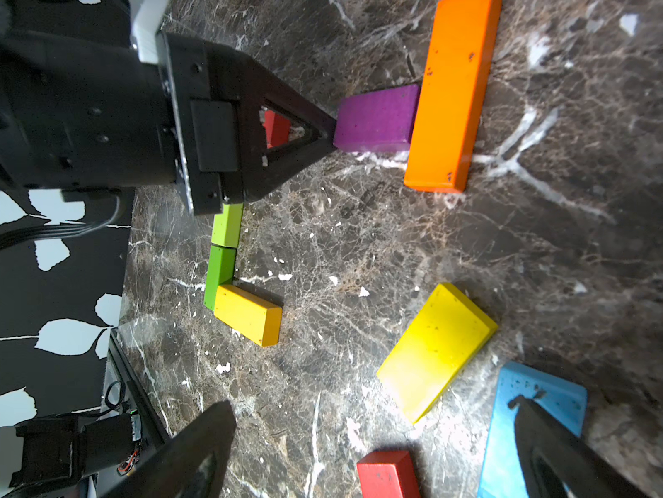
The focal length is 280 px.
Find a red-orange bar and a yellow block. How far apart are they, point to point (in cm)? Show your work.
Red-orange bar: pixel (467, 19), depth ≈ 13.2 cm
Yellow block: pixel (451, 329), depth ≈ 12.7 cm
Offset in the image plane ≈ 13.6 cm
Depth offset = 13.2 − 12.7 = 0.5 cm
Total distance = √(offset in the image plane² + depth offset²) = √(13.6² + 0.5²) = 13.6 cm
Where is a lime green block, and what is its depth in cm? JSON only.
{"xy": [221, 255], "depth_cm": 27.9}
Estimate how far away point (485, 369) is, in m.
0.131
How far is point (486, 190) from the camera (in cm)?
13.6
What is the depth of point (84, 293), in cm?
58.6
